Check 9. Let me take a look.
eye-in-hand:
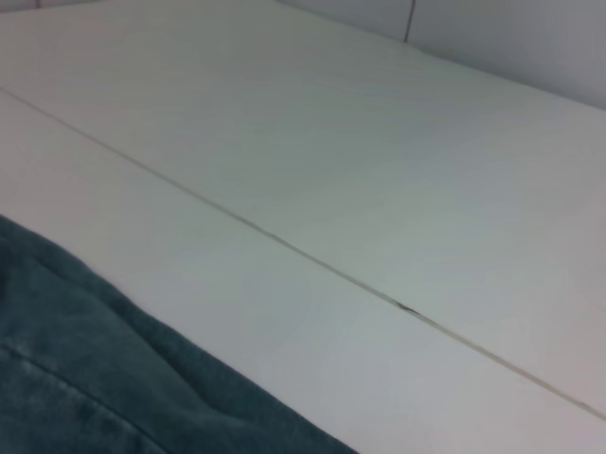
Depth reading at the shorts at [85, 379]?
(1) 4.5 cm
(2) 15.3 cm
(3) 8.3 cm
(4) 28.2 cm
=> 4
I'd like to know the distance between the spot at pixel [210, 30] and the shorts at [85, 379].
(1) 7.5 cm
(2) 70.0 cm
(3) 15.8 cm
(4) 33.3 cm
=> 2
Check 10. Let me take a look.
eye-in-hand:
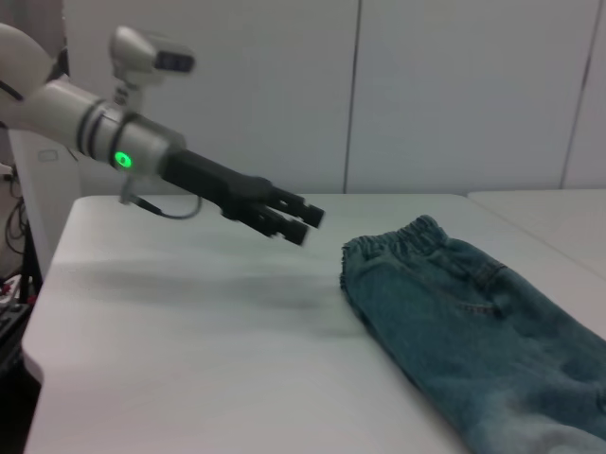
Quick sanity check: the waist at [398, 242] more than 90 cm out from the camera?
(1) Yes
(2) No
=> 2
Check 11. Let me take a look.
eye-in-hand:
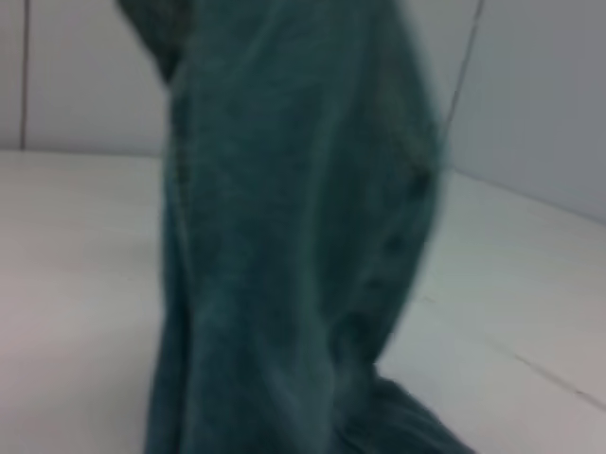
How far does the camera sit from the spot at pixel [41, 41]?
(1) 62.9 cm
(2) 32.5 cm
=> 1
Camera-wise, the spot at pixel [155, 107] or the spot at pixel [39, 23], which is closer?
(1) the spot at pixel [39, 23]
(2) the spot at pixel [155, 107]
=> 1
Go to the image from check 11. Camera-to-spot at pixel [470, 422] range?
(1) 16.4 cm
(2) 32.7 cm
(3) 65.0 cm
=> 2
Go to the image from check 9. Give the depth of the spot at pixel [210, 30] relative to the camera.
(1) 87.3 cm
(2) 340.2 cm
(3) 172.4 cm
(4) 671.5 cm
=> 1
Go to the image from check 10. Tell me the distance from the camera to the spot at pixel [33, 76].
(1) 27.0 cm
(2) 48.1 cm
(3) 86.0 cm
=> 2
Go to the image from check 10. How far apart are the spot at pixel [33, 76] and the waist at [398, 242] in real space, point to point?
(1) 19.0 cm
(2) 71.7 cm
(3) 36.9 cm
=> 3
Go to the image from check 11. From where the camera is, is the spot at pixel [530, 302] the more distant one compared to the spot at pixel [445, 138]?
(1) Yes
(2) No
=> 2
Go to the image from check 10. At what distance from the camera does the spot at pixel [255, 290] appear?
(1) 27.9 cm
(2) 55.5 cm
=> 2
